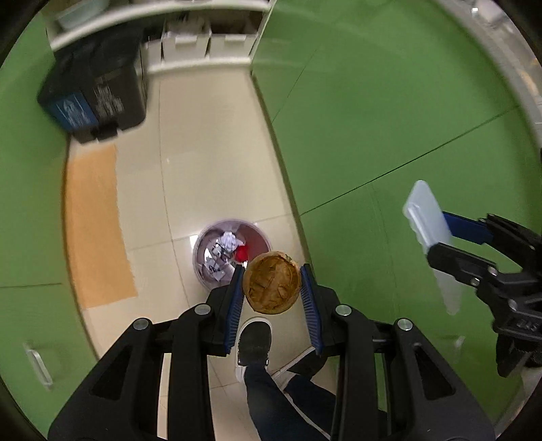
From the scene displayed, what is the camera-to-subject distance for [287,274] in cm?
12.0

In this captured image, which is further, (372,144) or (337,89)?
(337,89)

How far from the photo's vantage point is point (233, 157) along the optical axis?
0.782 meters

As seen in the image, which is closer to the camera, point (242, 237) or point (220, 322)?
point (220, 322)

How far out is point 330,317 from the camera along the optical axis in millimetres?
79

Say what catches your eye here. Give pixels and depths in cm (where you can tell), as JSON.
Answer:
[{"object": "blue label", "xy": [74, 111]}, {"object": "small round trash bin", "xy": [206, 247]}, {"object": "beige tiled floor", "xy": [203, 169], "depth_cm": 73.8}, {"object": "lid", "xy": [430, 230], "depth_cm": 11.8}, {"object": "orange mat", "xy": [95, 230], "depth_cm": 56.8}]

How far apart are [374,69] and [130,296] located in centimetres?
94.0

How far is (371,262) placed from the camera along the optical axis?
446 millimetres

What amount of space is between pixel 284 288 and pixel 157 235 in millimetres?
665

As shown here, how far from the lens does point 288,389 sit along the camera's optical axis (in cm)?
56.2

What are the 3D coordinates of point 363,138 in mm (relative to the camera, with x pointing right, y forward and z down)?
(198, 388, -173)

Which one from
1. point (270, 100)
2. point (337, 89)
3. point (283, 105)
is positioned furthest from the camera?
point (270, 100)

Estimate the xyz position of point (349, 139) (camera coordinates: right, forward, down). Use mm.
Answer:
(181, 432, -184)

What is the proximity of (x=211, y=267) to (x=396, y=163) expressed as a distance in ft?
1.953

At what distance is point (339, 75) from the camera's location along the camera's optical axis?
0.384m

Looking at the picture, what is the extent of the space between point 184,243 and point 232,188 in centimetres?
26.5

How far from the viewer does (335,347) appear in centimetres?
6.6

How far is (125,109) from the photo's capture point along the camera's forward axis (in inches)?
21.75
